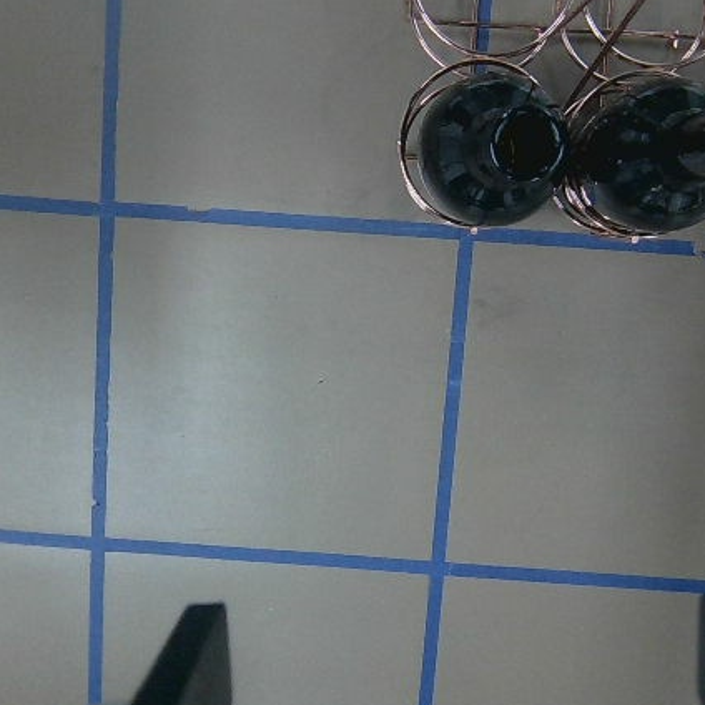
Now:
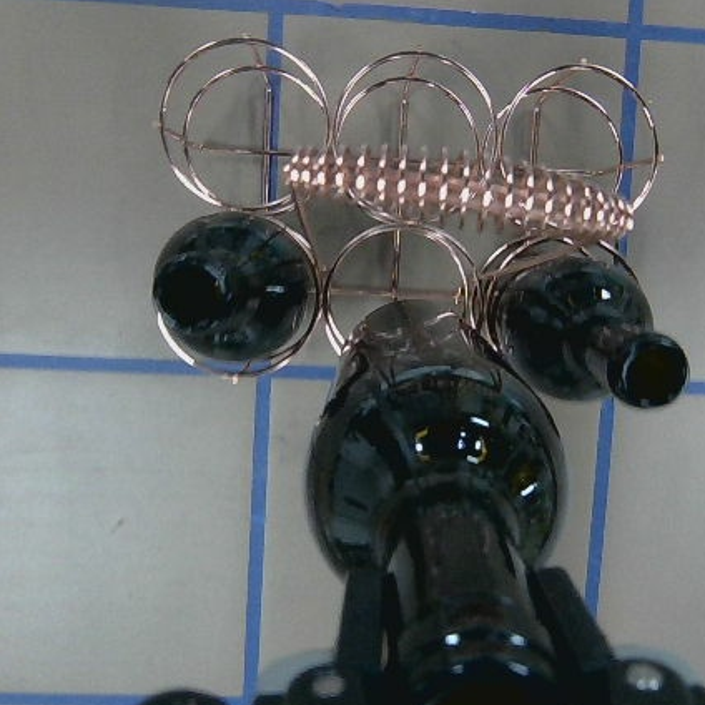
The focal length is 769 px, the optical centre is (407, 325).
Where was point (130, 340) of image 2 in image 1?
[340, 199]
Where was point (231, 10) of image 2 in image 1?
out of view
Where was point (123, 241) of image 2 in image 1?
[336, 101]
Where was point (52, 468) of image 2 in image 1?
[259, 324]
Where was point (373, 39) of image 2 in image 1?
out of view
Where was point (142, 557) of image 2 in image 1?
[340, 416]
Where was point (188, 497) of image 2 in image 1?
[388, 358]
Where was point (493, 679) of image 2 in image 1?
moved
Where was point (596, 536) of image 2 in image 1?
out of view
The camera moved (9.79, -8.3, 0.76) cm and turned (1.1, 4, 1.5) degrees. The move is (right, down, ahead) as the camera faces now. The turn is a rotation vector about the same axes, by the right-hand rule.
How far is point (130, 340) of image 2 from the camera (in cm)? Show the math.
In image 1: (340, 199)
Lens distortion: small
With the camera's turn undone = (340, 199) rotated by (-1.1, -4, -1.5) degrees = (283, 216)
Disparity in x = 283 - 130 = 153 px
Pixels from centre = 283 - 407 = -124 px
Depth = (focal length * move right - pixels from centre * move ahead) / disparity = (769 * 9.79 - (-124) * 0.76) / 153 = (7528.51 - (-94.24)) / 153 = 7622.75 / 153 = 49.8 cm
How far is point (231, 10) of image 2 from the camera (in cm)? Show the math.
In image 1: out of view, so can't triangulate
Estimated depth ≈ 48.8 cm
